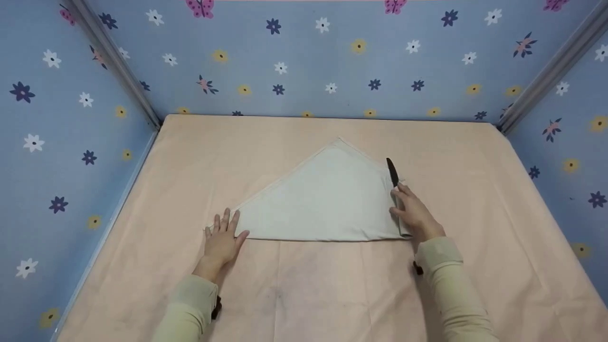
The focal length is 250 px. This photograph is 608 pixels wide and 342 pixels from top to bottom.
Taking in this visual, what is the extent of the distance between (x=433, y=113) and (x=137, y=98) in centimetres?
95.3

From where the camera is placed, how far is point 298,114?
0.853m

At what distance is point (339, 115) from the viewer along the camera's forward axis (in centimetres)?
85.8

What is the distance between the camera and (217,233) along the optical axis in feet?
1.959

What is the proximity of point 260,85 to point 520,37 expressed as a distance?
0.710 m

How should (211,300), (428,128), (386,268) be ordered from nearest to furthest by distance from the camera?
(211,300) < (386,268) < (428,128)

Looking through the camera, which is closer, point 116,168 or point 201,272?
point 201,272

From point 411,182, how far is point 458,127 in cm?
30.3

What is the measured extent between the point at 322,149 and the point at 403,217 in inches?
12.32

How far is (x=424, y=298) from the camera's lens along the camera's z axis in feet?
1.773

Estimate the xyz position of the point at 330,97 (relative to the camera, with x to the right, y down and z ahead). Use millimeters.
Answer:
(62, -246, 800)

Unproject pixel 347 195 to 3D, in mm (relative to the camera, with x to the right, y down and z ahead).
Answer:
(98, 57, 669)

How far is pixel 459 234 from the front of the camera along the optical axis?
0.631 m

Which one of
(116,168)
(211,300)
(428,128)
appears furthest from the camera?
(428,128)

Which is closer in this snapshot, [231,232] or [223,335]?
[223,335]

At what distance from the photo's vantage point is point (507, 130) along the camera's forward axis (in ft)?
2.829

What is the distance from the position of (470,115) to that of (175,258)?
3.220 feet

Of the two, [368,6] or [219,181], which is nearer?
[368,6]

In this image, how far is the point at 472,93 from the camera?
788mm

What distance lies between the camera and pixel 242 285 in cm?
55.3

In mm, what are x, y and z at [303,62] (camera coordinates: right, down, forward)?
(-21, -319, 713)

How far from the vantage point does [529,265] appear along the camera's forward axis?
0.585 metres

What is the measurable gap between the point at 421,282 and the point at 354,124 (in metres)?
0.513
